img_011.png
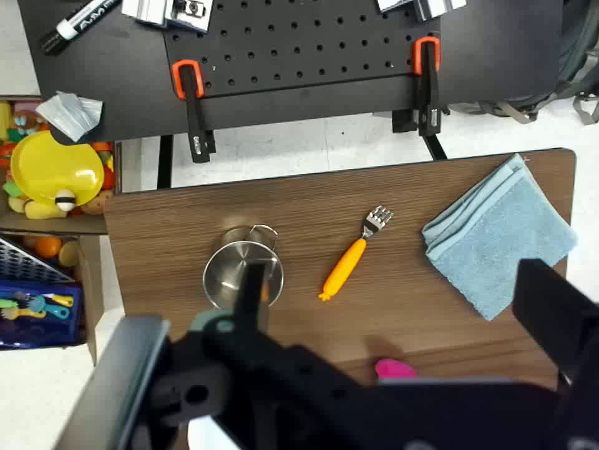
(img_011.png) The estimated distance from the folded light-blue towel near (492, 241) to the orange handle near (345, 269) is 7.9 inches.
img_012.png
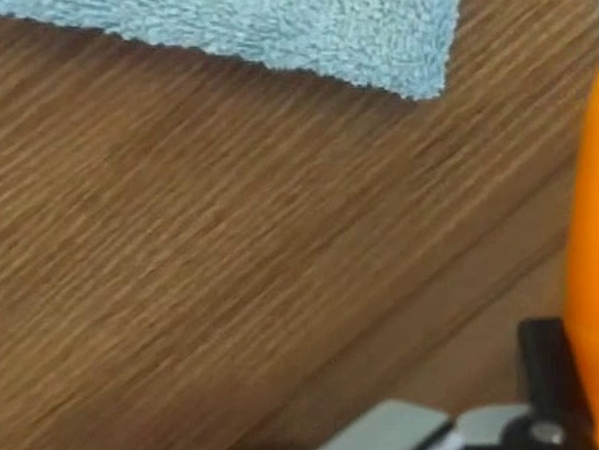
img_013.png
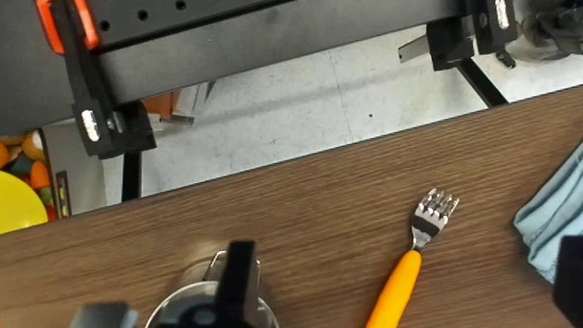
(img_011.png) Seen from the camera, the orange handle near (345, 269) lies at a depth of 24.2 inches.
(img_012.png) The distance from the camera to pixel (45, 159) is 12.9 inches.
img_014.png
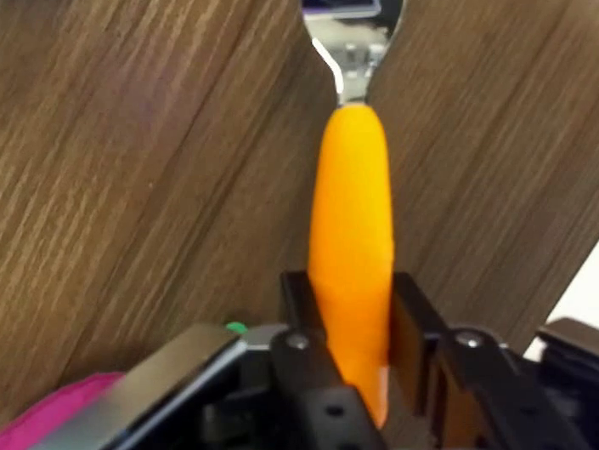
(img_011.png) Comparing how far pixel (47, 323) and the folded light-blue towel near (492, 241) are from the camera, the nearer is the folded light-blue towel near (492, 241).
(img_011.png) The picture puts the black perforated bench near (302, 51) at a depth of 20.1 inches.
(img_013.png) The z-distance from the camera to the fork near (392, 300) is 17.0 inches.
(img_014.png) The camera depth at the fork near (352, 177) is 6.5 inches.
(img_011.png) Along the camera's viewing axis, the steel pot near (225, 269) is 24.0 inches out.
